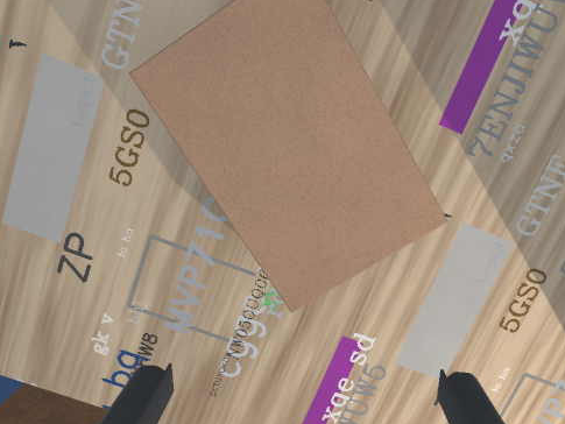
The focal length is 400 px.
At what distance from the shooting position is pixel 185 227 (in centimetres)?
27.5

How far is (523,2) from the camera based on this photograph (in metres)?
0.240

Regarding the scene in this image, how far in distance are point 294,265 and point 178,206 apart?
9.7 cm

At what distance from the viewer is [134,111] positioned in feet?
0.864

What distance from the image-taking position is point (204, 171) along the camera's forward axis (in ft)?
0.708

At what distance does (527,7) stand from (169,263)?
0.281 m

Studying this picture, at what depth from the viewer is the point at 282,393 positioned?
0.295m

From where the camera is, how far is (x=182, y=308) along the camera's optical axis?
11.27 inches

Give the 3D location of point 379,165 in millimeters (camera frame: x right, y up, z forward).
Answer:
(51, 24, 210)

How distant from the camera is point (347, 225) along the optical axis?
0.712ft

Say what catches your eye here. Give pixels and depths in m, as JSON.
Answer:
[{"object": "box", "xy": [290, 136], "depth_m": 0.210}]

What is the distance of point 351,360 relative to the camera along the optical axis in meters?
0.287

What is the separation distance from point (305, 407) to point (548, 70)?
0.935 feet

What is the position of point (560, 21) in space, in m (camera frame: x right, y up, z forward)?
(0.171, 0.117, 0.240)

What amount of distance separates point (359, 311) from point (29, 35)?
275 mm
